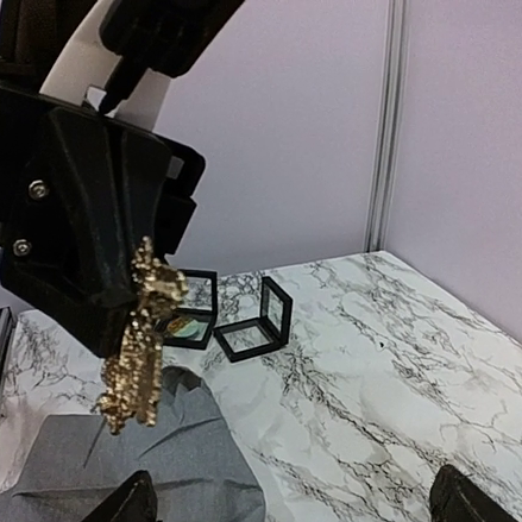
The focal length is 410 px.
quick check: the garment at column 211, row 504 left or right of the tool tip left
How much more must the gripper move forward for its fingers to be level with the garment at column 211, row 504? 113mm
